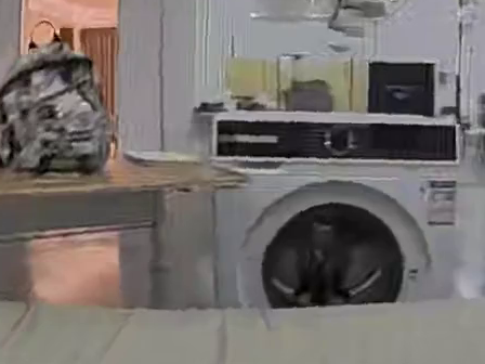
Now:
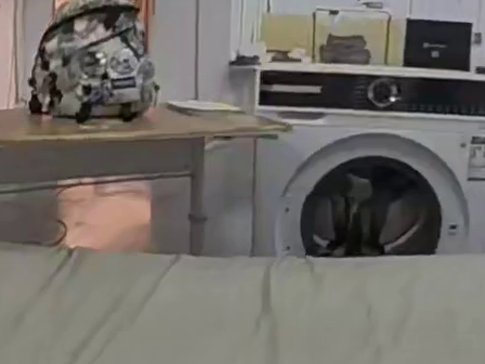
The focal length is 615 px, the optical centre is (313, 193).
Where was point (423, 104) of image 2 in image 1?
[380, 150]
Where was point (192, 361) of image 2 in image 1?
out of view
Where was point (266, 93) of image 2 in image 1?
[224, 143]
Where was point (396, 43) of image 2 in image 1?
[361, 87]
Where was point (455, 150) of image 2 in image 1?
[414, 194]
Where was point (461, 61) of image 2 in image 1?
[425, 102]
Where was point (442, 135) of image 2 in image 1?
[400, 181]
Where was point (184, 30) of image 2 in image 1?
[148, 78]
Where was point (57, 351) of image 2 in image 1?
out of view
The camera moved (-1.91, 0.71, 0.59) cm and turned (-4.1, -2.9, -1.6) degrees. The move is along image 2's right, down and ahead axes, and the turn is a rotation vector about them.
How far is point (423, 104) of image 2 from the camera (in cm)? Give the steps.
Match in image 1: (380, 150)
Lens distortion: small
Without the rotation = (380, 150) rotated by (4.1, 2.9, 1.6) degrees = (414, 107)
Disparity in x = 414 - 423 = -9 px, too small to triangulate
Depth ≈ 141.2 cm
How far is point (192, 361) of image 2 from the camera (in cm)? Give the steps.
Match in image 1: out of view, so can't triangulate
Depth ≈ 61.0 cm
